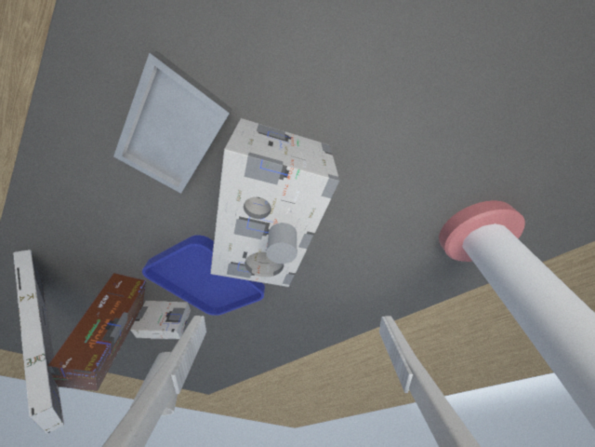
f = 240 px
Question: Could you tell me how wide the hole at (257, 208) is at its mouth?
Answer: 2.4cm

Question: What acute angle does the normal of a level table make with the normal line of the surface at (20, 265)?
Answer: 90 deg

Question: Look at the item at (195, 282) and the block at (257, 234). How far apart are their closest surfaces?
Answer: 2.6cm

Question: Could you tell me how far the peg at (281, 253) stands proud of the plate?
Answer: 2.5cm

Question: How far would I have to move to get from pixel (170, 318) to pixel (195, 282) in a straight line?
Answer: 8.3cm

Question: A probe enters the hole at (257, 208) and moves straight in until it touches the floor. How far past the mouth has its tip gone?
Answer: 2.1cm

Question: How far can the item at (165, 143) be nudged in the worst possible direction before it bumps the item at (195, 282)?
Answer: 7.4cm

